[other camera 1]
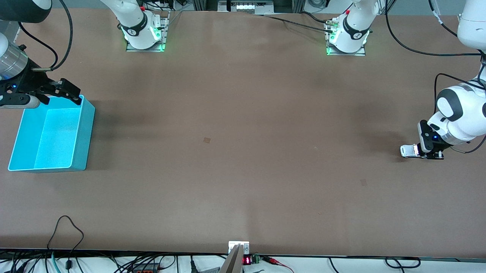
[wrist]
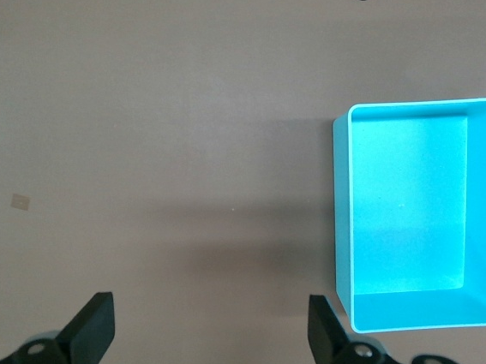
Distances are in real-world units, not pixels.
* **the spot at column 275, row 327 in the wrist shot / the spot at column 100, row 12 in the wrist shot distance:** 0.592 meters.
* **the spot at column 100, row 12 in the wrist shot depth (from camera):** 0.513 meters.
